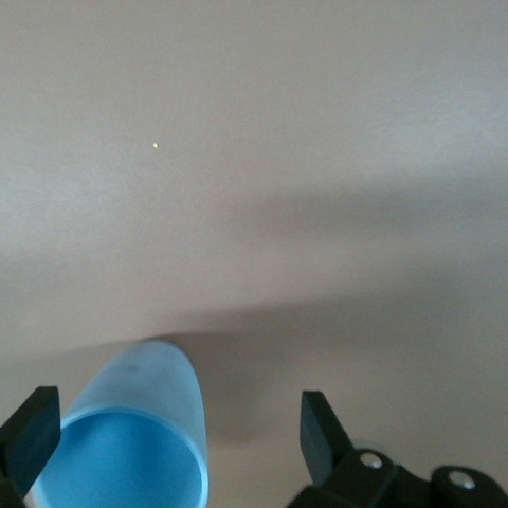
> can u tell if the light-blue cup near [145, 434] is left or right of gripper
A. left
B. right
A
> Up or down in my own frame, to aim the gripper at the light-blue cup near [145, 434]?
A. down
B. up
A
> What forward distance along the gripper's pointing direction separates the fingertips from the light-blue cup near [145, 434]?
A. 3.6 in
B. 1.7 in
A
